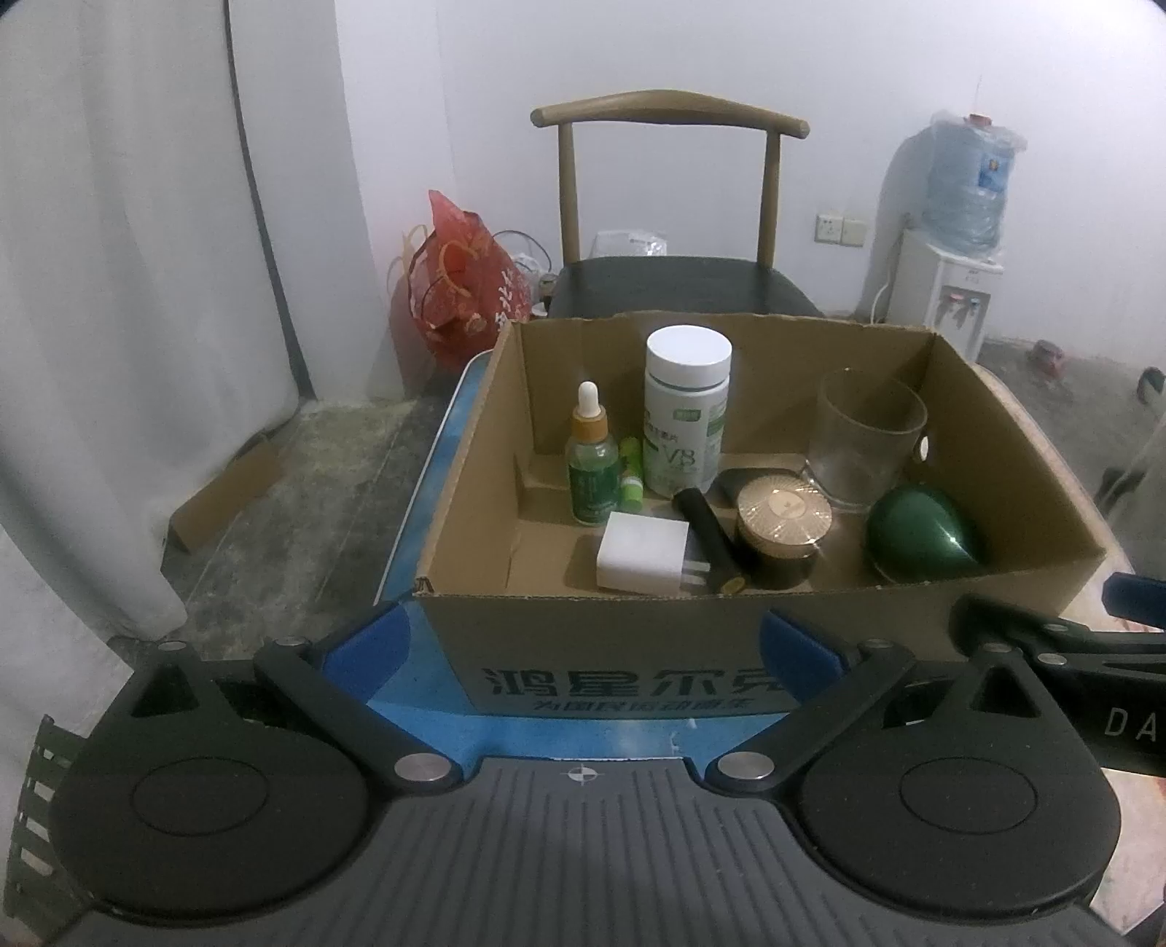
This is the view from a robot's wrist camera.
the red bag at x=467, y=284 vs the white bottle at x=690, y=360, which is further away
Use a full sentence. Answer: Of the red bag at x=467, y=284 and the white bottle at x=690, y=360, the camera is farther from the red bag.
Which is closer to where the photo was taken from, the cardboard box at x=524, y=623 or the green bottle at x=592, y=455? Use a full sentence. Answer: The nearer to the camera, of the cardboard box at x=524, y=623 and the green bottle at x=592, y=455, is the cardboard box.
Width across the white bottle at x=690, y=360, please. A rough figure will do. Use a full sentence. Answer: From the image, the width of the white bottle at x=690, y=360 is estimated at 5 cm.
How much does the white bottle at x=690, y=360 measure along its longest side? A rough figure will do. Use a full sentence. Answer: The longest side of the white bottle at x=690, y=360 is approximately 11 cm.
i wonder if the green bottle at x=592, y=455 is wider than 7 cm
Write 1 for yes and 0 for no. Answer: 0
